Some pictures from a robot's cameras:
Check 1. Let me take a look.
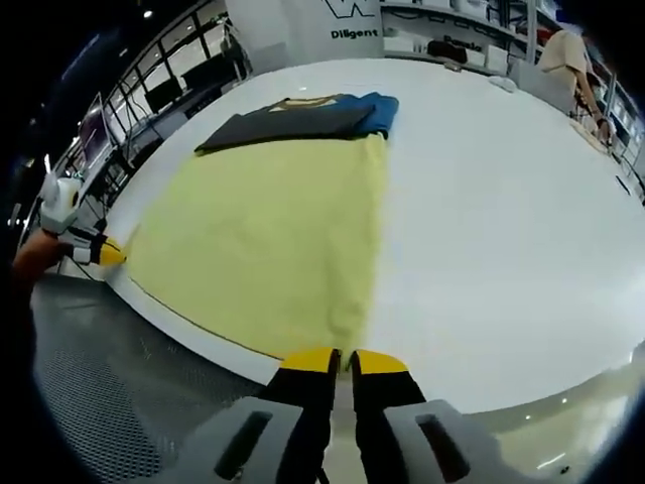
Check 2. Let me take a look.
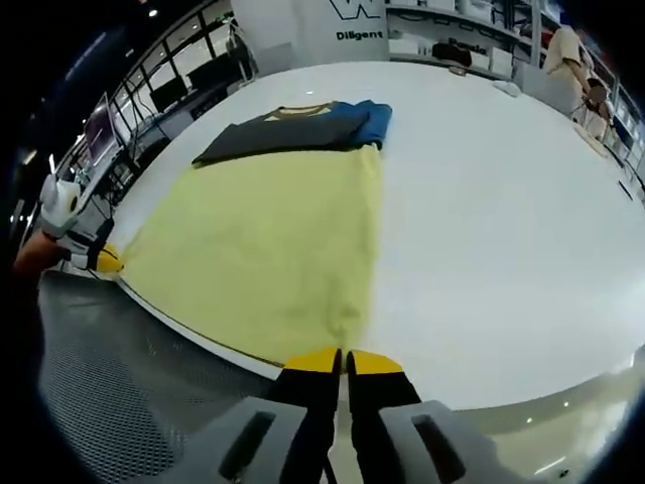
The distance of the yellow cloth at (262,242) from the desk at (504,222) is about 23.6 centimetres.
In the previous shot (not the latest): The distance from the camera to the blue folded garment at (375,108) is 25.1 centimetres.
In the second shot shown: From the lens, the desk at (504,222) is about 16.0 centimetres away.
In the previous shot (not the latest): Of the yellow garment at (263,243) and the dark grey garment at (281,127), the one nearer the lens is the yellow garment.
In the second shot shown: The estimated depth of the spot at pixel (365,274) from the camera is 15.5 centimetres.
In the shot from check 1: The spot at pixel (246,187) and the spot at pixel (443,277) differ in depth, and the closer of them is the spot at pixel (443,277).
